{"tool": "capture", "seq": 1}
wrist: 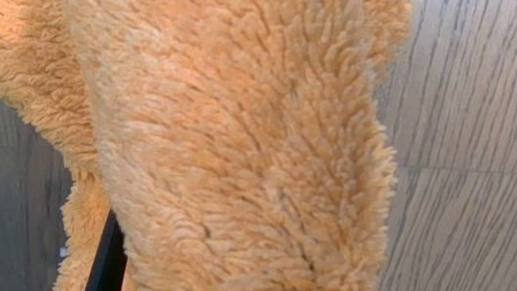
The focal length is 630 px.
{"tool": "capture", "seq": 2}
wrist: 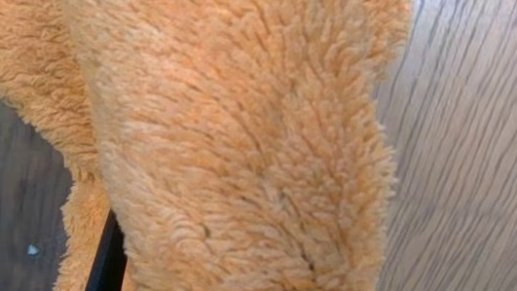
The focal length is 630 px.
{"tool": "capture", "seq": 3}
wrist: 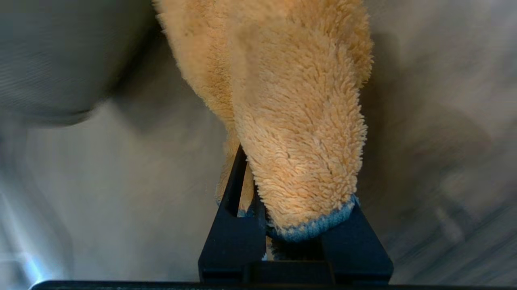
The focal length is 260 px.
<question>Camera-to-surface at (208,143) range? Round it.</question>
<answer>26 cm.</answer>
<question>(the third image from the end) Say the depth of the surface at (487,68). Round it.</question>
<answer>42 cm.</answer>
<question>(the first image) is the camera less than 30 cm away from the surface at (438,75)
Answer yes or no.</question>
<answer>No.</answer>
